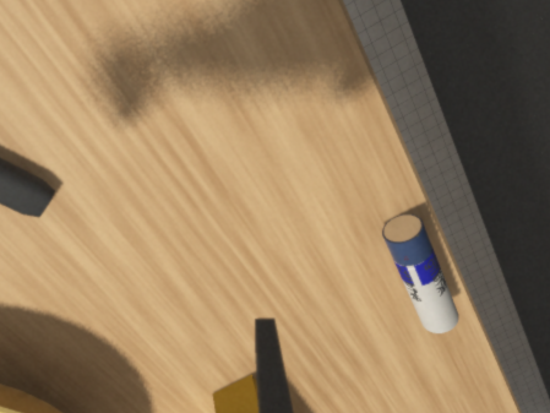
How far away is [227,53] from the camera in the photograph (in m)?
0.20

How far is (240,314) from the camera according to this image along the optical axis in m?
0.27

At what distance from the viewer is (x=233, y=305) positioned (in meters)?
0.26

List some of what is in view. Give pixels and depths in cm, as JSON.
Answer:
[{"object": "battery", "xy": [420, 272], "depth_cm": 25.2}]

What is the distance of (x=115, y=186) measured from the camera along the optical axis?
0.707ft

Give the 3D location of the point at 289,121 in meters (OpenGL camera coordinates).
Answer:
(0.006, 0.034, -0.218)

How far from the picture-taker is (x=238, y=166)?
0.732 ft

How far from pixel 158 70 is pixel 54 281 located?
0.10 m

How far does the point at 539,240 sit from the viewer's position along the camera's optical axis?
3.209 feet

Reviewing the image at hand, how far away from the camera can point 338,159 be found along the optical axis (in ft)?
0.76

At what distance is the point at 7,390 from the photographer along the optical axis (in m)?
0.23

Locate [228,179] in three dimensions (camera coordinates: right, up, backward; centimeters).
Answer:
(-1.9, 1.1, -22.6)
